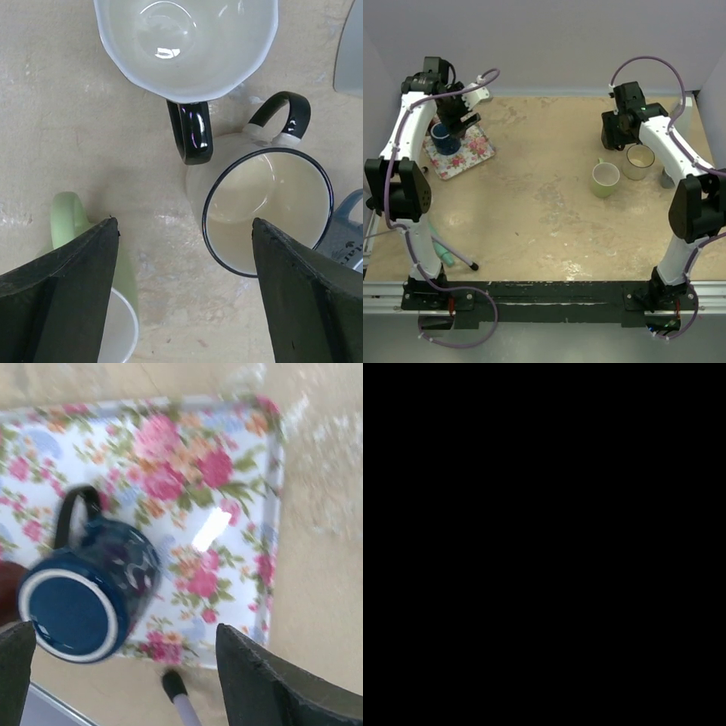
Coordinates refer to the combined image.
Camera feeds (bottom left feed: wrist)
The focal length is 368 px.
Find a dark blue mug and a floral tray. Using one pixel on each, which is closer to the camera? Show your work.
Dark blue mug: at (89, 589), depth ≈ 22.6 cm
Floral tray: at (221, 465), depth ≈ 26.4 cm
Comparison: 22.6 < 26.4
Closer to the camera: dark blue mug
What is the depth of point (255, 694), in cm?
9.9
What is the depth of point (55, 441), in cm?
29.1
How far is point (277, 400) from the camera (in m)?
0.241
